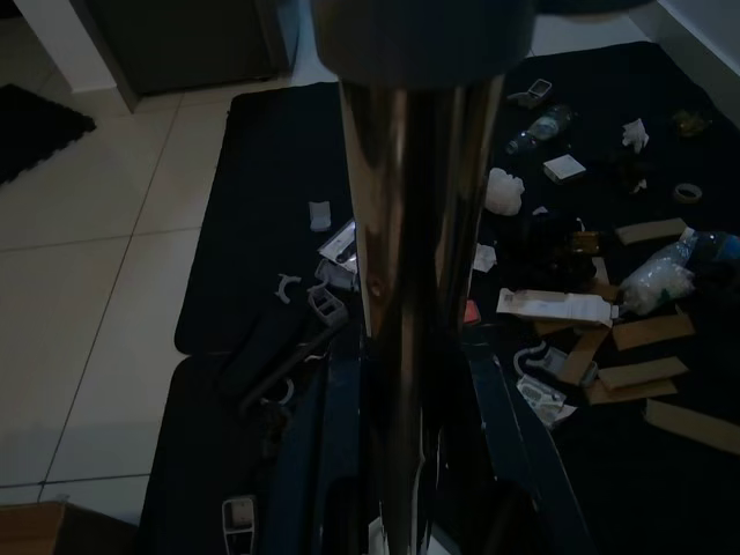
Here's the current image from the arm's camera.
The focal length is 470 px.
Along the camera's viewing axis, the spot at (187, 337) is 84 centimeters out.
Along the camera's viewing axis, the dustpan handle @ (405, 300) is 7 centimeters out.
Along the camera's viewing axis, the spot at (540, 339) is 77 centimeters out.
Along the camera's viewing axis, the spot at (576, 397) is 70 centimeters out.
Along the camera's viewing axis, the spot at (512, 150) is 106 centimeters out.
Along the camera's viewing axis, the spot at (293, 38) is 145 centimeters out.
